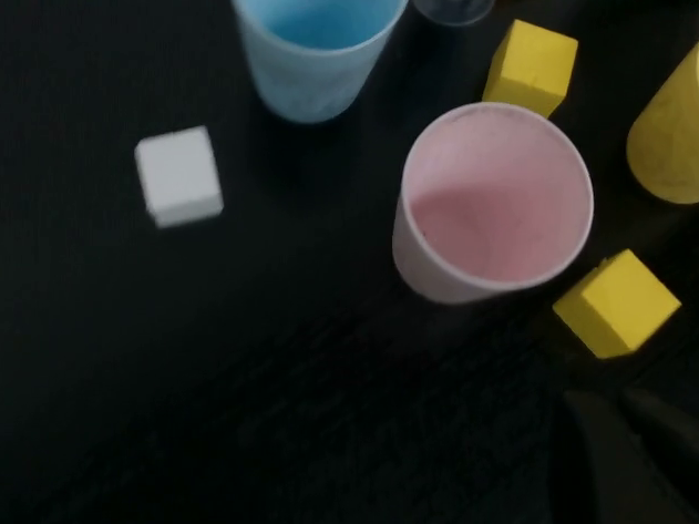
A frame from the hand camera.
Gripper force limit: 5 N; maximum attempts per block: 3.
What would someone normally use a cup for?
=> A cup is normally used to hold a drink.
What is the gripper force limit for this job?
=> The gripper force limit is 5 N.
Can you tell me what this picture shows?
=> It shows pink, blue and yellow cups along with white and yellow blocks on a dark surface.
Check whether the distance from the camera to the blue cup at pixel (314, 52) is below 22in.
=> Yep
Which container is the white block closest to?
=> The blue cup
